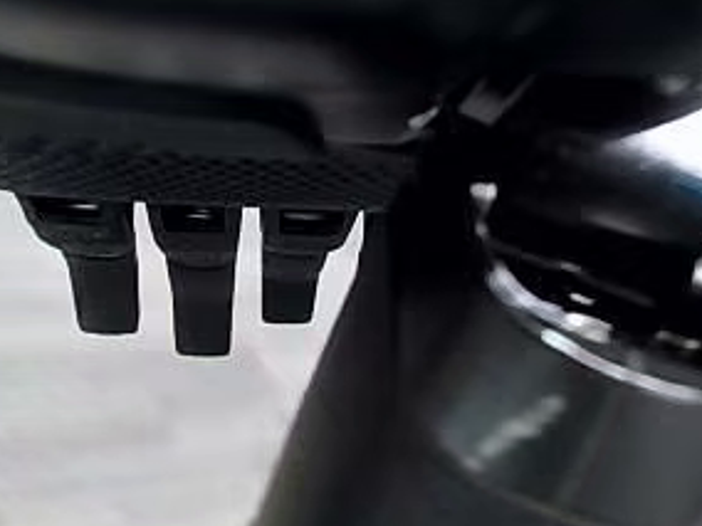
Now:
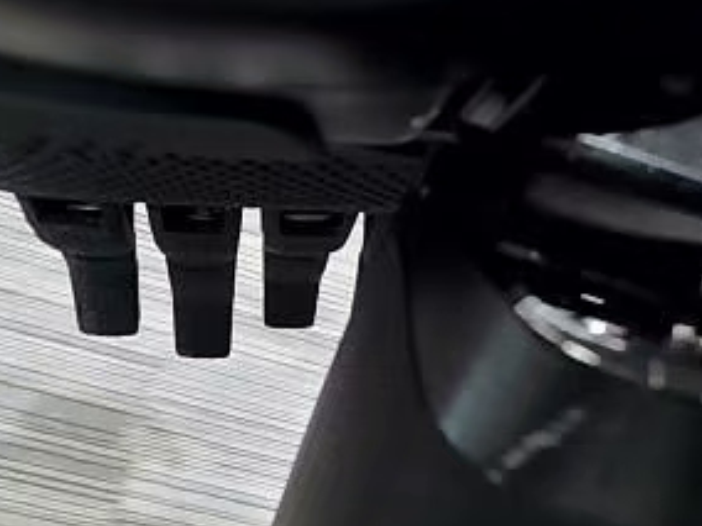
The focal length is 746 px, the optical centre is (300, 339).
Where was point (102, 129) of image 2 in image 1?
on the gripper
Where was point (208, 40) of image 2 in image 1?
on the gripper
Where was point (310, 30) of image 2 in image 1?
on the gripper
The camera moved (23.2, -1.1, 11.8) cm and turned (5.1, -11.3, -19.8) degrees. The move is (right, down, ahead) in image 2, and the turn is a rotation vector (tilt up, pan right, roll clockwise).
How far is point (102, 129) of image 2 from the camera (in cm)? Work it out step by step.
Match in image 1: it moves with the camera, so can't triangulate
Depth ≈ 6.7 cm
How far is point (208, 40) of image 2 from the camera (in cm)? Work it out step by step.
Match in image 1: it moves with the camera, so can't triangulate
Depth ≈ 5.5 cm
